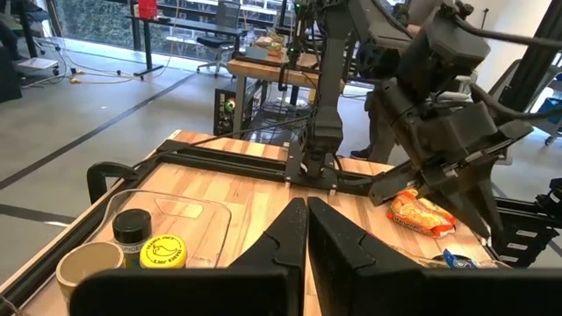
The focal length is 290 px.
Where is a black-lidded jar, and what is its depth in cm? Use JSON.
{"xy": [132, 220], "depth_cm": 35.3}
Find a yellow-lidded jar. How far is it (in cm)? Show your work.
Pixel: (164, 250)
Edge pixels: (140, 251), (186, 251)
Apparent size = 186 - 140 = 46 px
Actual size ≈ 4.8 cm
Depth = focal length × actual size / apparent size = 290 × 4.8 / 46 = 30.3 cm
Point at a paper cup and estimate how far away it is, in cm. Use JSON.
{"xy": [97, 257], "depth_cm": 30.0}
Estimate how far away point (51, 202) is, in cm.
170.7
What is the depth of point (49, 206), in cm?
167.6
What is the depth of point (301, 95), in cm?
335.6
